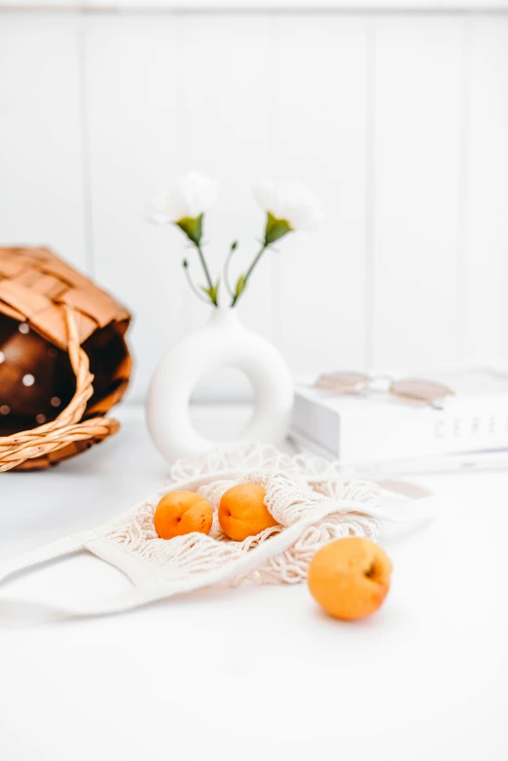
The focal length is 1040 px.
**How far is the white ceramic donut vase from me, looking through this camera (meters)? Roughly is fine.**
roughly 0.97 m

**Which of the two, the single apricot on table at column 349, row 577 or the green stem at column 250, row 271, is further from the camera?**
the green stem

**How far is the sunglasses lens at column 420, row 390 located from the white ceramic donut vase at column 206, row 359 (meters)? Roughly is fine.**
roughly 0.21 m

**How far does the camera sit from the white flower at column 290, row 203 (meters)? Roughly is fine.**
roughly 0.99 m

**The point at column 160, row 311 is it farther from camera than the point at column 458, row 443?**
yes

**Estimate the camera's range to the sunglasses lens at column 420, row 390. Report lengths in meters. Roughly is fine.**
roughly 1.00 m

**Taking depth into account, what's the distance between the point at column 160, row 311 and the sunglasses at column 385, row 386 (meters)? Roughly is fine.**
roughly 0.34 m

